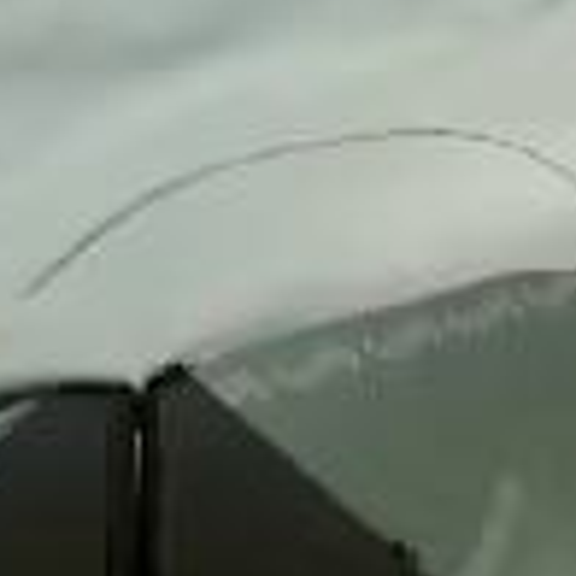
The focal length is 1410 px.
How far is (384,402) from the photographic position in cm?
42.4

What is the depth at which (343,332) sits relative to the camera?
1.360 feet

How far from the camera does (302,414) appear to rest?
15.90 inches

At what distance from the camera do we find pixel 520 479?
1.512 ft

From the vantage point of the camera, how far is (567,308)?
0.477 meters

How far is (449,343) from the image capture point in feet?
1.449

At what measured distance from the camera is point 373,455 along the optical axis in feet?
1.379

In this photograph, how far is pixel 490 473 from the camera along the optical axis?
0.452m
